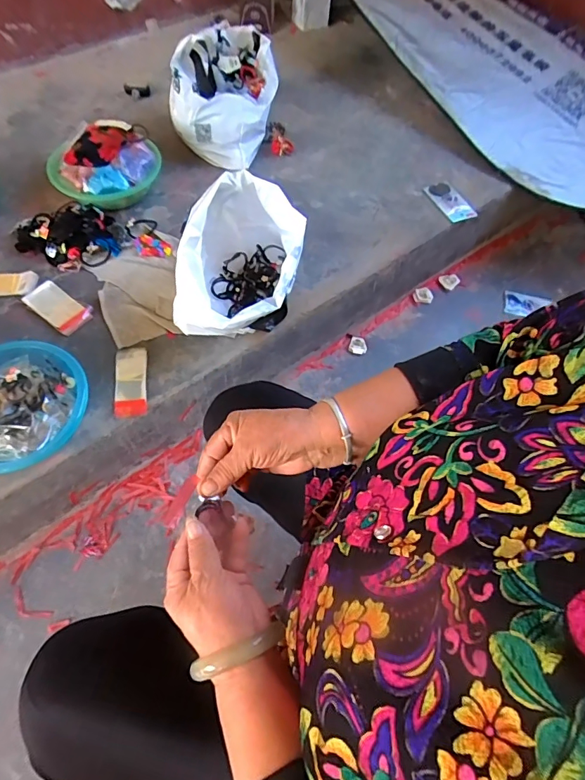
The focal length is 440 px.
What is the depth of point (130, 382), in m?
0.781
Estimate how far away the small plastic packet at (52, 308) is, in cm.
86.3
